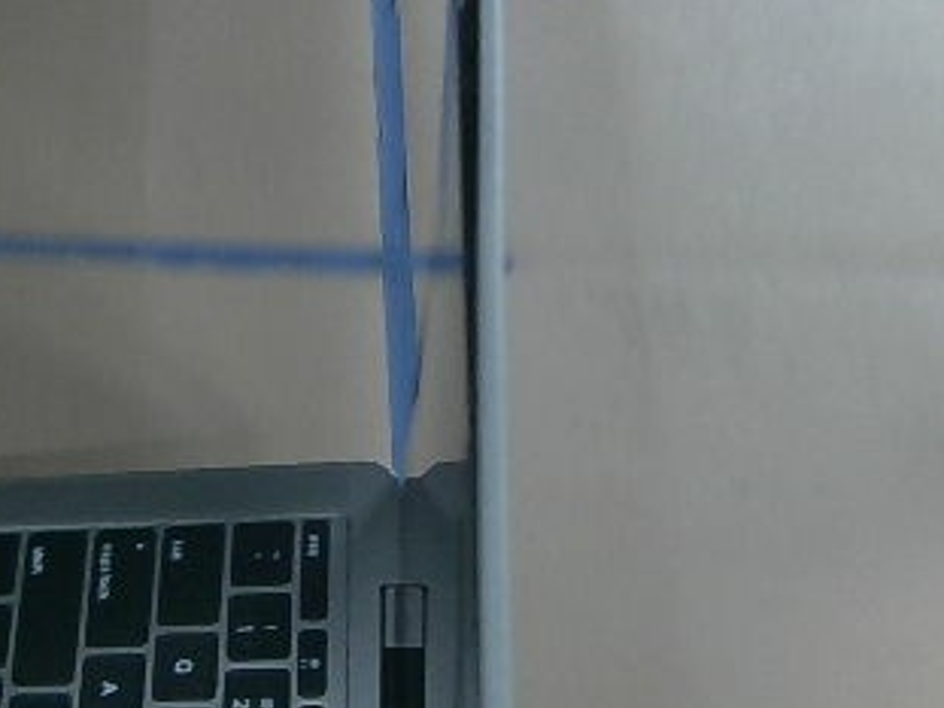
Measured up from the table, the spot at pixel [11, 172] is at 0.0 cm.
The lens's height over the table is 40.9 cm.
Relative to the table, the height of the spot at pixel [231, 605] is 4.4 cm.
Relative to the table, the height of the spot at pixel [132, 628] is 3.6 cm.
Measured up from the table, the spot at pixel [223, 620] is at 4.3 cm.
